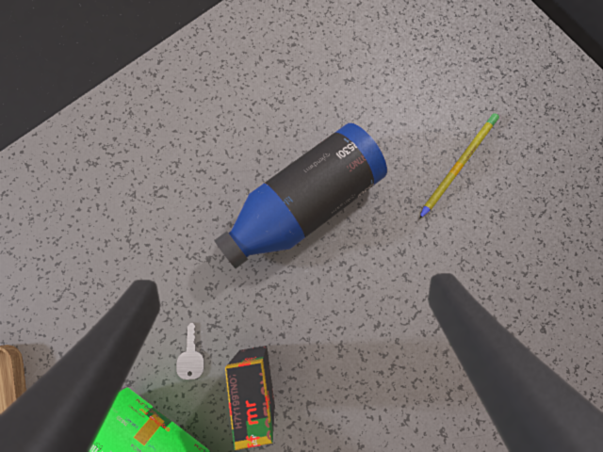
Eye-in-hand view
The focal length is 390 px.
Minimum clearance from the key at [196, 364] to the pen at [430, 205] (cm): 22
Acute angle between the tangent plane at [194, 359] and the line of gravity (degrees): 90
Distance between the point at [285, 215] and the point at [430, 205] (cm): 15
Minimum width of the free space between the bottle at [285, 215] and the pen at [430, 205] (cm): 5
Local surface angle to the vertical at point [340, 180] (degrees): 65
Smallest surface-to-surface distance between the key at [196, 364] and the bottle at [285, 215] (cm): 6
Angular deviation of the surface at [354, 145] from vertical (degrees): 82
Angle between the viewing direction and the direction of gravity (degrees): 11
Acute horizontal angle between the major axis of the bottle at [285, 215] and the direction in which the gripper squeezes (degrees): 36
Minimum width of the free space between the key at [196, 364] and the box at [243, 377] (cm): 3
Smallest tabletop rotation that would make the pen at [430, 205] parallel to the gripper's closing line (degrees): 50
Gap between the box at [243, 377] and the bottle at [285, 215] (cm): 7
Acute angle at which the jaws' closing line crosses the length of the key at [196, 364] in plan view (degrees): 89
